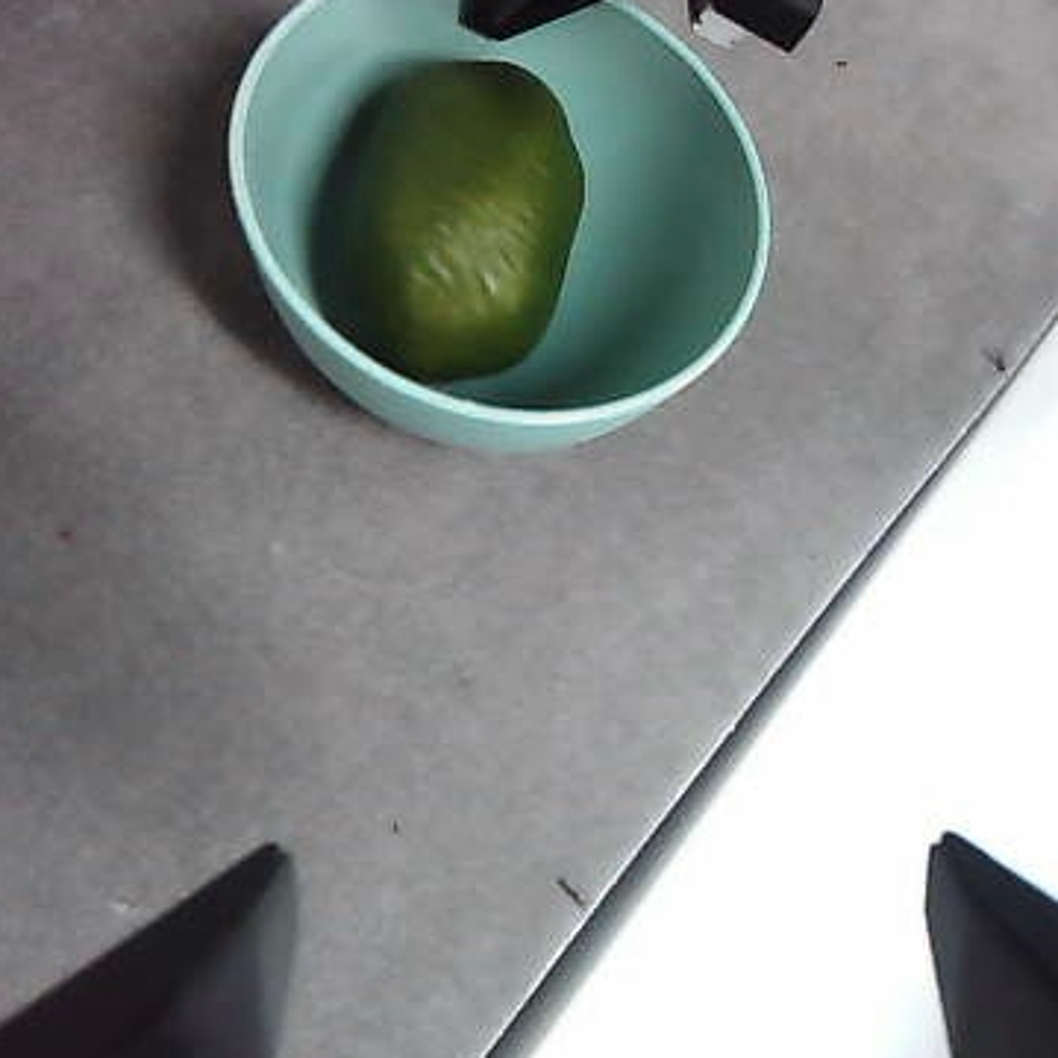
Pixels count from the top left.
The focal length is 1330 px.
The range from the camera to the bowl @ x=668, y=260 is 34.0 centimeters.
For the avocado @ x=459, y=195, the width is 6.0 centimeters.
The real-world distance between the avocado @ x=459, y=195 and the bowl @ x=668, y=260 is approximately 6.5 centimeters.
